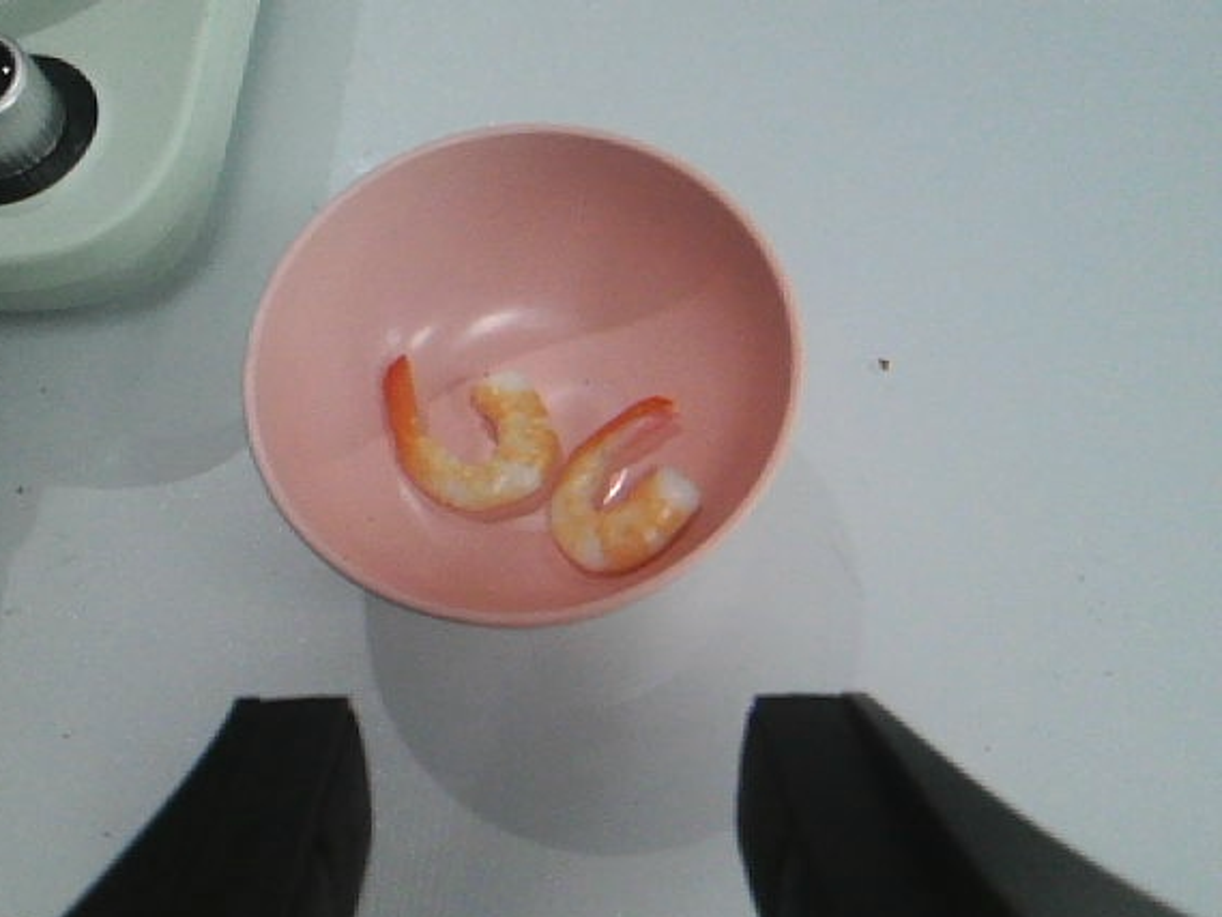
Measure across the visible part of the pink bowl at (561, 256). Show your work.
Physical size ≈ 13.5 cm
Edges: (245, 375), (797, 375)
Size in the image = 797 - 245 = 552 px
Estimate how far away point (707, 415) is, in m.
0.289
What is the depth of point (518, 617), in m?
0.239
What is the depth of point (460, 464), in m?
0.300
